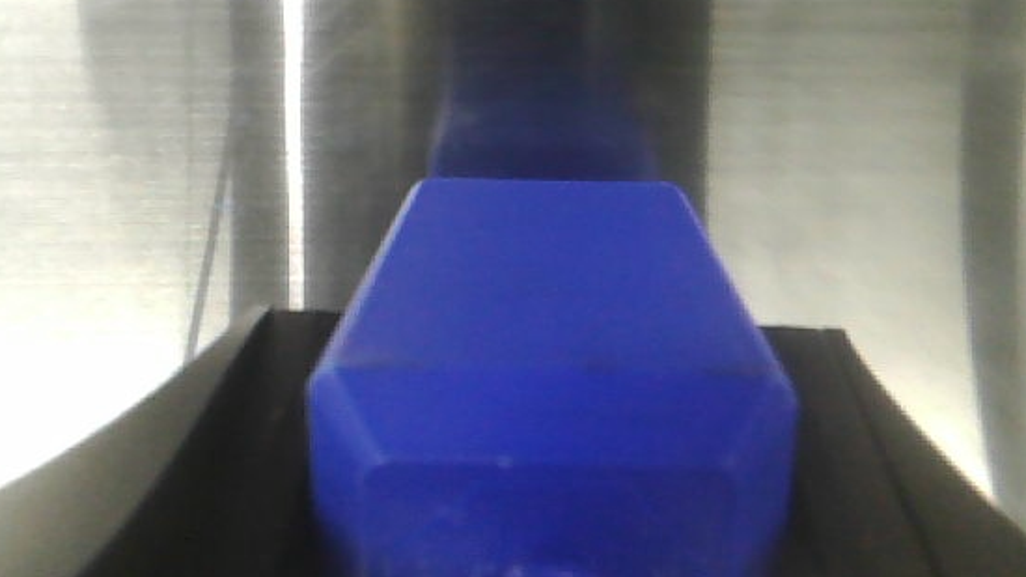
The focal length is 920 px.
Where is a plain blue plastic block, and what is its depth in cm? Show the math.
Pixel: (553, 404)
Opposite edges: (310, 426), (793, 426)
Span in pixels = 793 - 310 = 483 px
True span ~ 4.2 cm
Distance = focal length * true span / span in pixels = 920 * 4.2 / 483 = 8.0 cm
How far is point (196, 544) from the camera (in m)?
0.075
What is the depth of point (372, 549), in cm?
7.7
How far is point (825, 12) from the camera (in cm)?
14.5
